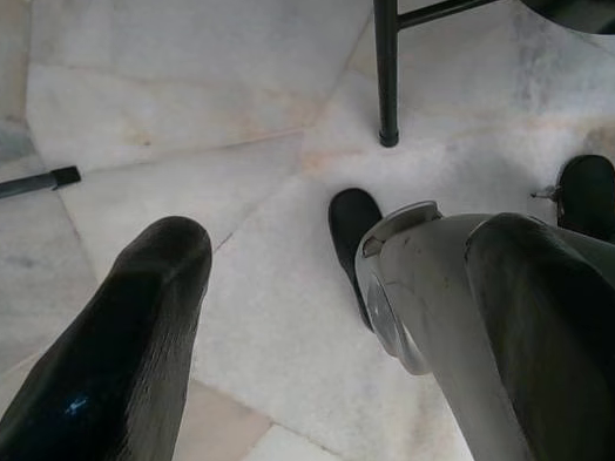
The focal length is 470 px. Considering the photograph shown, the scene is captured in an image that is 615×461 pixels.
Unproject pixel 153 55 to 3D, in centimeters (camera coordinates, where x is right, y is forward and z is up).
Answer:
(-19.9, 59.6, 22.4)

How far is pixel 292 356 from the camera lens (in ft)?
2.04

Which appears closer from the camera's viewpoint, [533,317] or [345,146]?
[533,317]

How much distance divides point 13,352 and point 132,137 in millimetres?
339

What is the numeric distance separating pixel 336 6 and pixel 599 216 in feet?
1.33

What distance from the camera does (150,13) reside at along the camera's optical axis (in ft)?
1.94

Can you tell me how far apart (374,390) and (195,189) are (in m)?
0.35

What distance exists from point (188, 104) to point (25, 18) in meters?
0.24

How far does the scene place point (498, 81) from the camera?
583mm

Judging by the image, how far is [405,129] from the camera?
591 millimetres

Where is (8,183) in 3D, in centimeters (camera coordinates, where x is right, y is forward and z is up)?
(-35.1, 54.3, 5.5)

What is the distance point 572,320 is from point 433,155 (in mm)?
551

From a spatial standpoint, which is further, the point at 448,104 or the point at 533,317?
the point at 448,104

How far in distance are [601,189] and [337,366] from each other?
0.39 m

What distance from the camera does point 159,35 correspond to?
1.947 ft

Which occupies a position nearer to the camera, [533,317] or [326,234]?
[533,317]

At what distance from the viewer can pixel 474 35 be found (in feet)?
1.89

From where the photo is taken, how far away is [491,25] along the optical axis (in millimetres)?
575

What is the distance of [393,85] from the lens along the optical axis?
1.552 feet

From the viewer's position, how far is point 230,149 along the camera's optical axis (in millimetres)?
603

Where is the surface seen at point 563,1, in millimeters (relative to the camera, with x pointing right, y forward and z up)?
(116, 210, 103)
